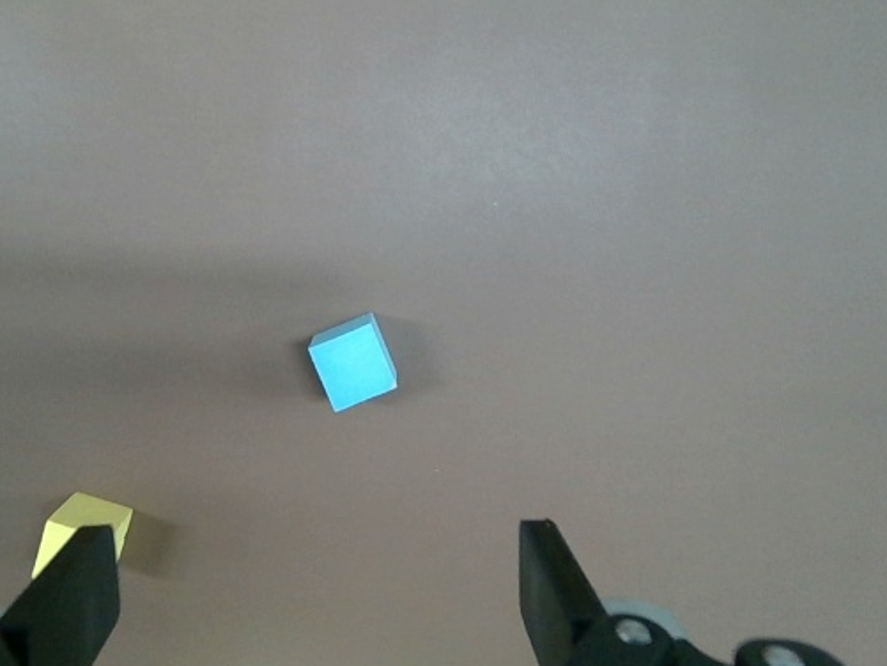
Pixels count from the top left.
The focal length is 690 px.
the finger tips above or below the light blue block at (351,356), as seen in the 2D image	Below.
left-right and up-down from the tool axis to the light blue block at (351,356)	Right 0.3 cm, then down 5.5 cm.
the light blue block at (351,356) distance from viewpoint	58.6 cm.
